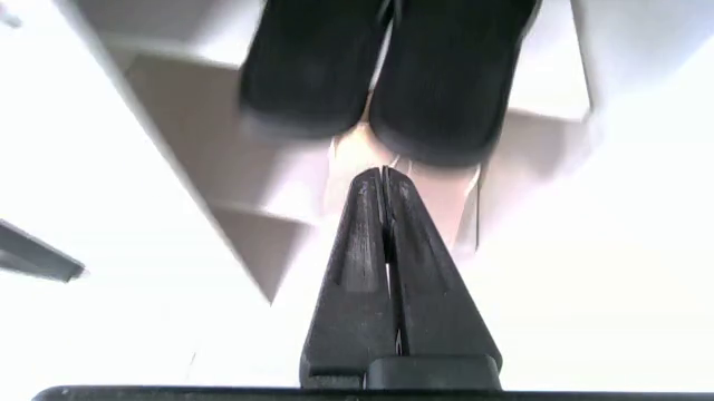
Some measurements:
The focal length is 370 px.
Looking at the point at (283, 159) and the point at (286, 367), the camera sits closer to the point at (283, 159).
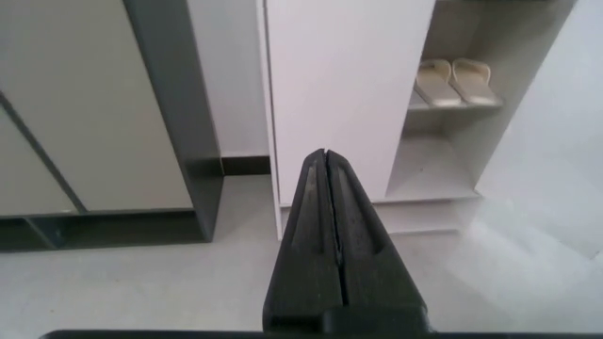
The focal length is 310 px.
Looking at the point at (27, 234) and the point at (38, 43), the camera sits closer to the point at (38, 43).
